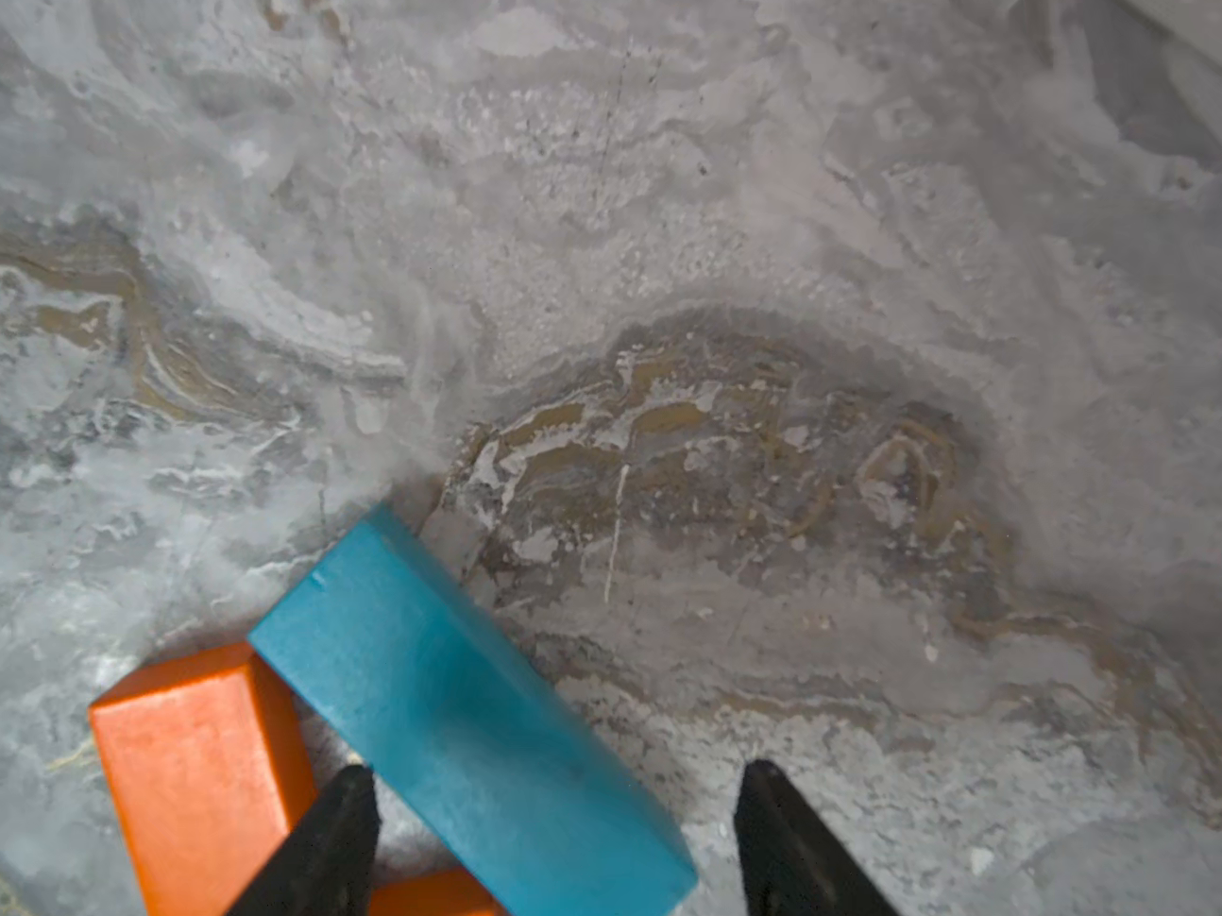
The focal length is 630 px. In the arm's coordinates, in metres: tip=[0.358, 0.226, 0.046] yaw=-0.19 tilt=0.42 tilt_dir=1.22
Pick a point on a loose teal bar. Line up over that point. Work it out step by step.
Loose teal bar: at (469, 734)
Where the gripper would land: (559, 729)
Error right in the image ≈ -0.016 m
Error up in the image ≈ 0.000 m
Image right, in the arm's axes = (cos(yaw), sin(yaw)) = (cos(-0.19), sin(-0.19)) = (0.982, -0.189)
Image up, in the arm's axes = (-sin(yaw), cos(yaw)) = (0.189, 0.982)
Move = error right × image right + error up × image up = -0.016 × (0.982, -0.189) + 0.000 × (0.189, 0.982) = (-0.016, 0.003) m
Goal = tip + move = (0.358, 0.226) + (-0.016, 0.003) = (0.342, 0.229) m
Distance to move = √((-0.016)² + 0.003²) = 0.016 m
Lined up before the move (within 0.02 m)? 0.016 < 0.02, so yes
